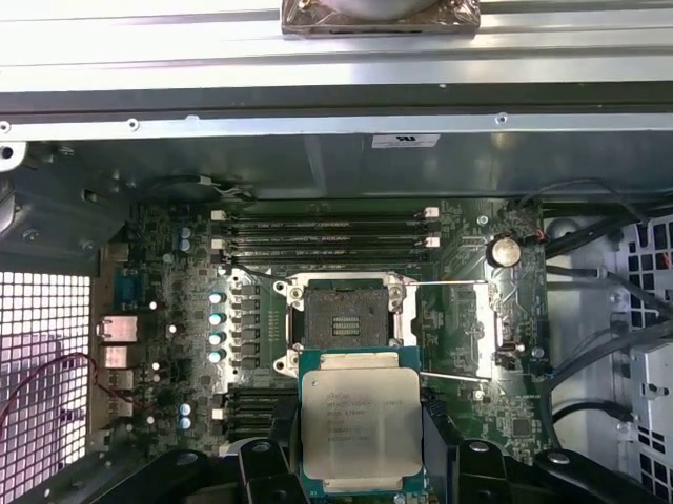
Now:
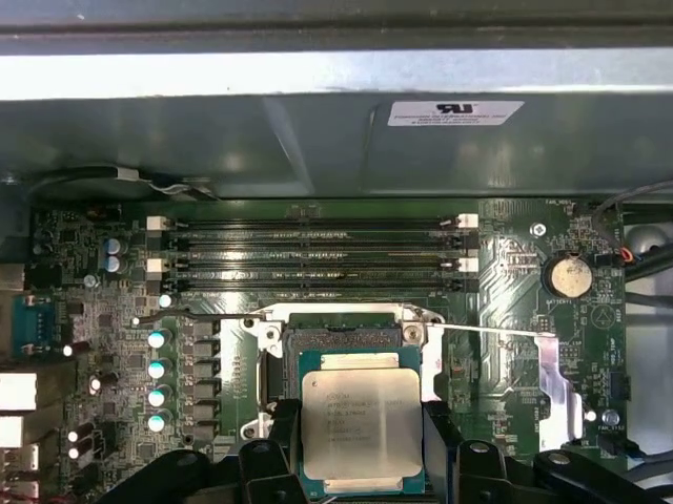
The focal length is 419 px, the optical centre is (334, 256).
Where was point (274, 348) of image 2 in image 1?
[298, 303]
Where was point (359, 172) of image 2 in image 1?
[356, 178]
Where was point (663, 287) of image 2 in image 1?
[577, 262]
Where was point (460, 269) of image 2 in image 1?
[427, 245]
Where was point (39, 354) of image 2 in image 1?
[130, 310]
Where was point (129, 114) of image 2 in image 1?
[231, 142]
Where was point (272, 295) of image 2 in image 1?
[296, 267]
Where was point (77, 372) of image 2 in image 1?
[156, 323]
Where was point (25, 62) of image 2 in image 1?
[217, 121]
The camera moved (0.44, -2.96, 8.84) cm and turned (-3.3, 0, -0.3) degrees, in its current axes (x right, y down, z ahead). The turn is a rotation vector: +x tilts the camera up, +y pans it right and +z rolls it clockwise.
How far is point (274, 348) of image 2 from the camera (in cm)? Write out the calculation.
Match in image 1: (298, 303)
Lens distortion: small
Corrected for the turn = (298, 303) rotated by (3.3, 0, 0.3) degrees = (298, 279)
Shift in y = 279 - 348 = -69 px
Pixels from centre = 279 - 256 = 23 px
Depth = (focal length * move down - pixels from centre * move ahead) / shift = (419 * (-2.96) - 23 * 8.84) / (-69) = (-1240.24 - 203.32) / (-69) = -1443.56 / (-69) = 20.9 cm
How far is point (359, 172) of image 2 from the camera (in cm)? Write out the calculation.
Match in image 1: (356, 178)
Lens distortion: small
Corrected for the turn = (356, 178) rotated by (3.3, 0, 0.3) degrees = (357, 153)
Shift in y = 153 - 172 = -19 px
Pixels from centre = 153 - 256 = -103 px
Depth = (focal length * move down - pixels from centre * move ahead) / shift = (419 * (-2.96) - (-103) * 8.84) / (-19) = (-1240.24 - (-910.52)) / (-19) = -329.72 / (-19) = 17.4 cm
